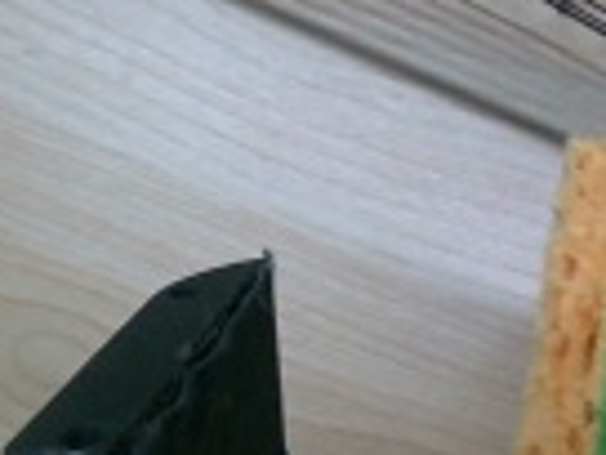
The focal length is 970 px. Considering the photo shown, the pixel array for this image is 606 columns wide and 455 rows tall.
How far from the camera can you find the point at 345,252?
214mm

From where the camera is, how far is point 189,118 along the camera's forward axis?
0.747 ft

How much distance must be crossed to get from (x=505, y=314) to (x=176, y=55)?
9.5cm

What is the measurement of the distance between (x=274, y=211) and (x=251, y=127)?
0.020 metres

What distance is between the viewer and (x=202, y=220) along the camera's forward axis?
223 mm

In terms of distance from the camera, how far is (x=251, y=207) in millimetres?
221

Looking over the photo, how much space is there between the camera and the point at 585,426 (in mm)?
101

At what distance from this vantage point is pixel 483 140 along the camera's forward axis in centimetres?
21.1

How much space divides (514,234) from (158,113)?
0.277 feet

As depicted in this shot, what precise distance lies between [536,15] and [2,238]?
0.421 ft

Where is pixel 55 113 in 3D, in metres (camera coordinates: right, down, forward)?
(-0.053, -0.025, 0.235)

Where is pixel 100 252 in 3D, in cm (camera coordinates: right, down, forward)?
(-4.2, 0.6, 22.7)

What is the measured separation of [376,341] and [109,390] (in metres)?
0.135

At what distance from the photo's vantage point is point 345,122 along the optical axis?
0.719 feet

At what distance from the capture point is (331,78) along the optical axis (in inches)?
8.73

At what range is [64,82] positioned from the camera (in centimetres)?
23.6

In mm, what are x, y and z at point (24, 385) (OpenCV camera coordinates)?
(-58, 34, 225)
